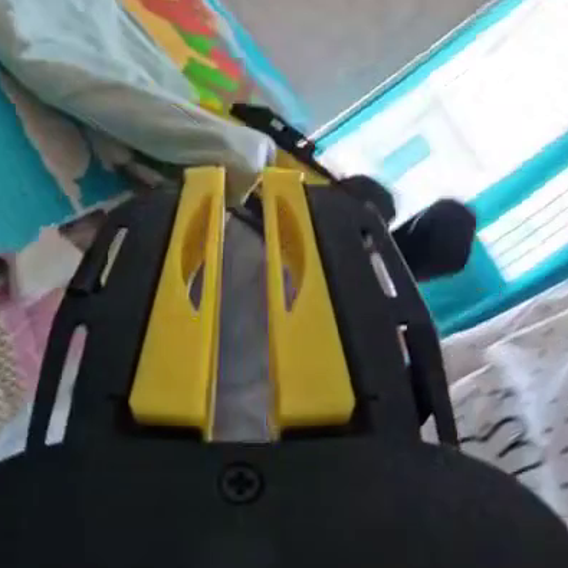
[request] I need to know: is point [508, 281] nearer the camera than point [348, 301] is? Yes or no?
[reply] no
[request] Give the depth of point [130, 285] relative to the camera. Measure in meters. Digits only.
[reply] 0.08
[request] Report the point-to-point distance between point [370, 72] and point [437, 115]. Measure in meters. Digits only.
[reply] 0.50
